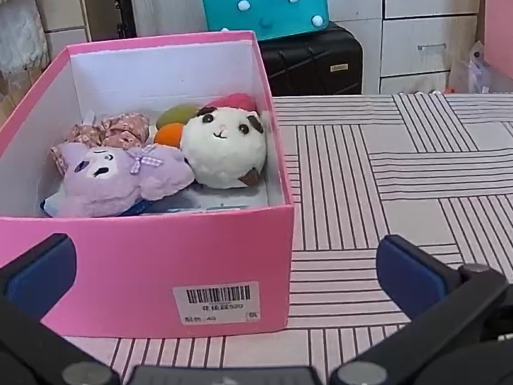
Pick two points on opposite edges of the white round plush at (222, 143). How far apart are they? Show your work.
True size ≈ 7.1 cm
Opposite edges: (222, 105), (222, 189)
Size in the image = 189 - 105 = 84 px
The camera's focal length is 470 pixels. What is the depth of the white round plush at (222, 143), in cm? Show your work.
Distance = focal length · true size / size in the image = 470 · 7.1 / 84 = 39.7 cm
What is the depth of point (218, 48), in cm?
47.8
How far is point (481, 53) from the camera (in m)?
1.244
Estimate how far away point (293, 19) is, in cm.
108.5
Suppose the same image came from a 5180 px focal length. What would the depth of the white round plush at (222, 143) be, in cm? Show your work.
Distance = focal length · true size / size in the image = 5180 · 7.1 / 84 = 437.8 cm
